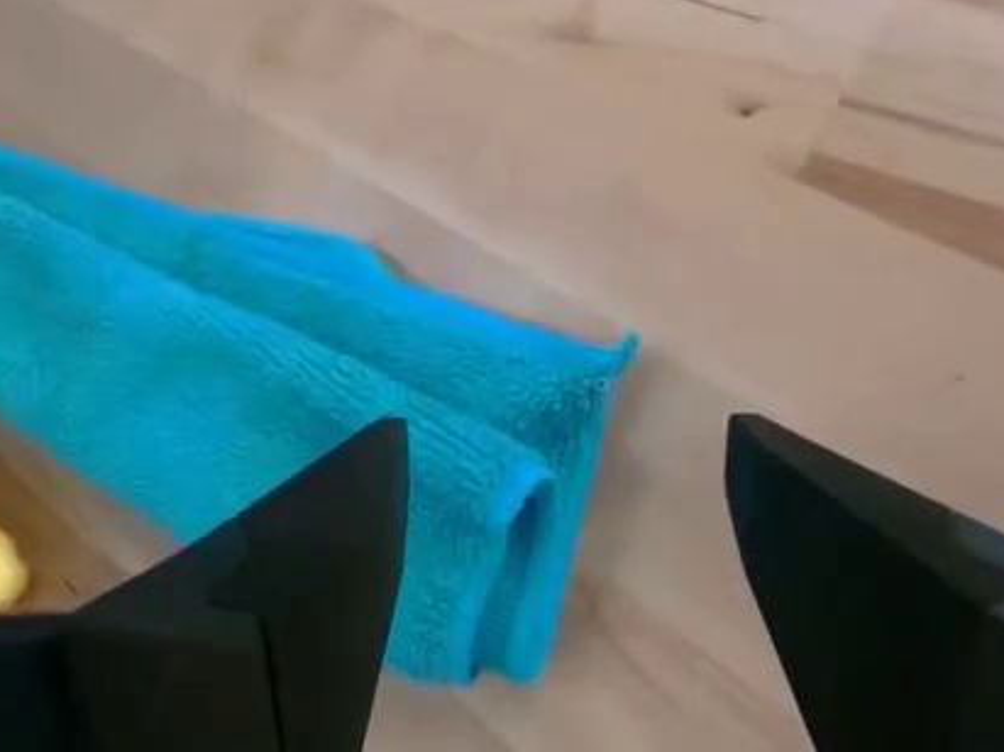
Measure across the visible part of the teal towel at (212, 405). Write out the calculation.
Real span ≈ 8.5 cm
Edges: (169, 531), (275, 224)
Span in the image = √((275 - 169)² + (531 - 224)²) = 325 px
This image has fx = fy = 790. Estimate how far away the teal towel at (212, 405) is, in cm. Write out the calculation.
Distance from the camera = focal length · real span / span in the image = 790 · 8.5 / 325 = 20.7 cm
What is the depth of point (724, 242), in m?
0.17
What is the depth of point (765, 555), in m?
0.09
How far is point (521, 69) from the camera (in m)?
0.20
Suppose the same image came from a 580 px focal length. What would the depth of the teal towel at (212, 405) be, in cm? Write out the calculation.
Distance from the camera = focal length · real span / span in the image = 580 · 8.5 / 325 = 15.2 cm
